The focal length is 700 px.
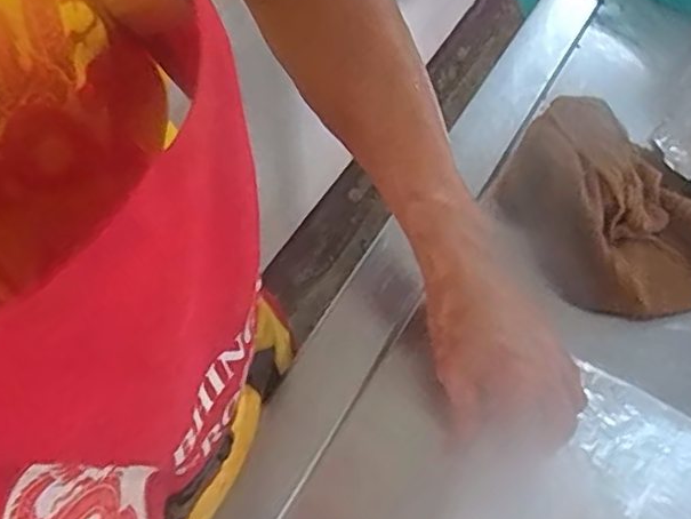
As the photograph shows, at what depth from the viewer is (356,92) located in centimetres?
43.1

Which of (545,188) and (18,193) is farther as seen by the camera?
(545,188)

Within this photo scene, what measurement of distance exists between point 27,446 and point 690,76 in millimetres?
621

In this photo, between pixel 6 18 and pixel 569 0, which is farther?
pixel 569 0

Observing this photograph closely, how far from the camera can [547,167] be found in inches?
22.27

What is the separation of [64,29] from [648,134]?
0.549 meters

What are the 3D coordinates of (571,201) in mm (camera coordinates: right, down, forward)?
(183, -46, 550)

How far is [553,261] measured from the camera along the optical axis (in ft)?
1.875

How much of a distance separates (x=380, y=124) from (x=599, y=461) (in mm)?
295

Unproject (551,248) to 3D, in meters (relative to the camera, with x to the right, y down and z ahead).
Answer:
(0.171, -0.009, 0.570)

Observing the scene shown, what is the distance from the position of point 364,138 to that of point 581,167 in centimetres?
21.2

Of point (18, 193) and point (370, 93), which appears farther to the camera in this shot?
point (370, 93)

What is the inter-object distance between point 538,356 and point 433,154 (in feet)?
0.482

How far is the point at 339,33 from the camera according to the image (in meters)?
0.417

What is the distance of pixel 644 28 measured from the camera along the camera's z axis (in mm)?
680

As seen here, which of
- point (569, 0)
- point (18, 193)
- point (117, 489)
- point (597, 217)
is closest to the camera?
point (18, 193)

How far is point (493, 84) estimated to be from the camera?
0.625 m

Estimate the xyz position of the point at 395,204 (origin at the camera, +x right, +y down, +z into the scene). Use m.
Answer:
(0.033, -0.036, 0.455)

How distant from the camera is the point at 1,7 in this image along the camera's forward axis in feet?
0.586

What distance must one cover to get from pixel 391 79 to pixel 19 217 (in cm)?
25.3

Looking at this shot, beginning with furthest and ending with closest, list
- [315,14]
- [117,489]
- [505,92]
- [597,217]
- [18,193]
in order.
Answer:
[505,92] → [597,217] → [315,14] → [117,489] → [18,193]

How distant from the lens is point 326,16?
415mm

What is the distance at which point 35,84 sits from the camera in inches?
7.68
